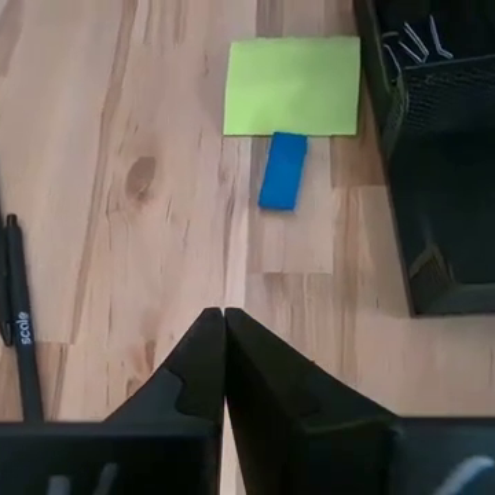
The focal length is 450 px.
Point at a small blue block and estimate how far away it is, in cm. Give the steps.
Pixel: (279, 191)
Opposite edges: (266, 168), (299, 175)
Span in the image = √((299 − 266)² + (175 − 168)²) = 34 px
Actual span ≈ 1.8 cm
Distance = focal length × actual span ÷ span in the image = 450 × 1.8 ÷ 34 = 23.8 cm
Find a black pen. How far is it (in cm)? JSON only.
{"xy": [19, 294], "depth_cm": 24.6}
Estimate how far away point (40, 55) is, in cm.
32.7
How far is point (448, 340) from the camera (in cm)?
20.2
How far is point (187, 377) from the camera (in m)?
0.07
